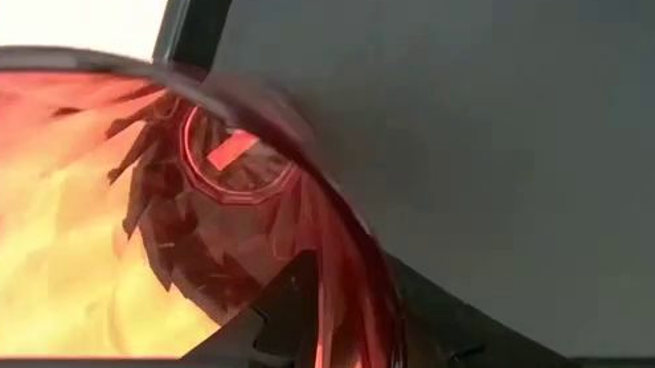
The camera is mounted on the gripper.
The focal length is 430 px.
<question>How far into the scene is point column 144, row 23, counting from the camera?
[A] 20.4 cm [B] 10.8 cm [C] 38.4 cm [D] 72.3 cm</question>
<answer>A</answer>
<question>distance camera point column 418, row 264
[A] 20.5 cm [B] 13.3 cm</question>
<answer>A</answer>
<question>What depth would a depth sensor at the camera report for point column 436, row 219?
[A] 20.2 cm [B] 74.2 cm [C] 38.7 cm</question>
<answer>A</answer>
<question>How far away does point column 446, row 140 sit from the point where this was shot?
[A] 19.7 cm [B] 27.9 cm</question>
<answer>A</answer>
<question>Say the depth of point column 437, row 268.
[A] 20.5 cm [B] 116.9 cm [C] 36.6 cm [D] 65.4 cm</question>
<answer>A</answer>
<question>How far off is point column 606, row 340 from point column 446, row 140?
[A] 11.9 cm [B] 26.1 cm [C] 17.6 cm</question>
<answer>A</answer>
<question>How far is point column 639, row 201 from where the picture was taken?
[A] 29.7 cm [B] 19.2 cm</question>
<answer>B</answer>
